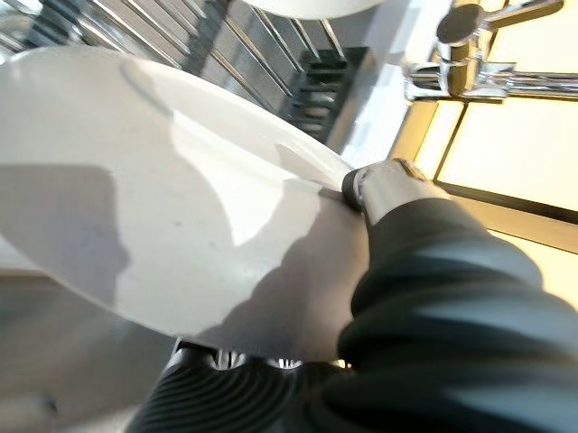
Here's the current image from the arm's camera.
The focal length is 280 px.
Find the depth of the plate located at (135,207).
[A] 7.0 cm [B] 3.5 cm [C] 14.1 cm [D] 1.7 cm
A
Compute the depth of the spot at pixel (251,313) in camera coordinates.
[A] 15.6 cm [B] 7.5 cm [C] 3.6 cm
B
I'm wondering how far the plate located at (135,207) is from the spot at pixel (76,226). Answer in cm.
1.5 cm.
